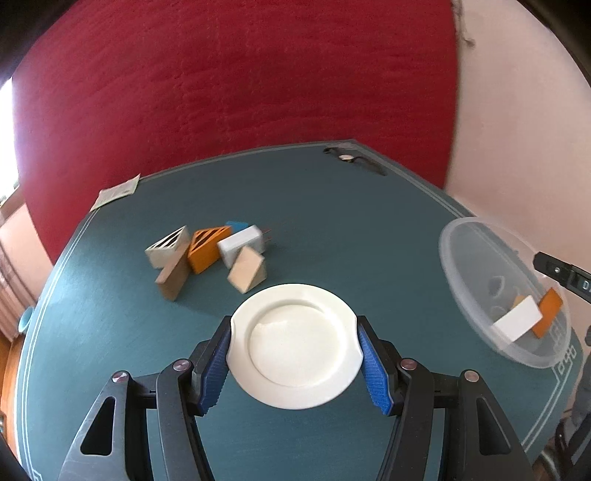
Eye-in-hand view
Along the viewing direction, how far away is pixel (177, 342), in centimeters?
17.5 cm.
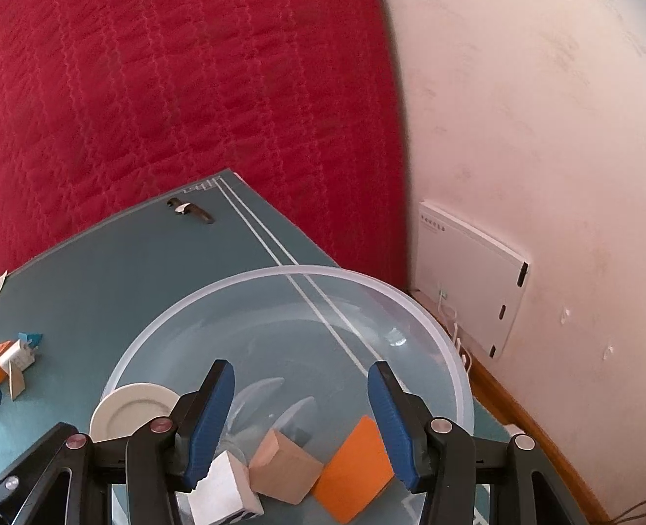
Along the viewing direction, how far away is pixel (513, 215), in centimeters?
59.7 cm.
